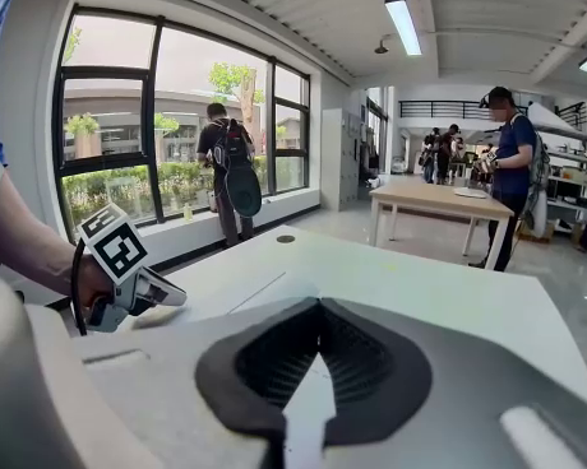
Answer this for the image: the spot at (186, 236) closer to the camera than the spot at (383, 162)?
Answer: yes
depth from camera for the spot at (393, 122)
Answer: 13.9 ft
Where along the depth axis is the spot at (429, 45), counting from the camera?
Answer: 4.8 ft
Check whether the distance from the camera to the spot at (176, 198) is below 15 ft.
Answer: yes
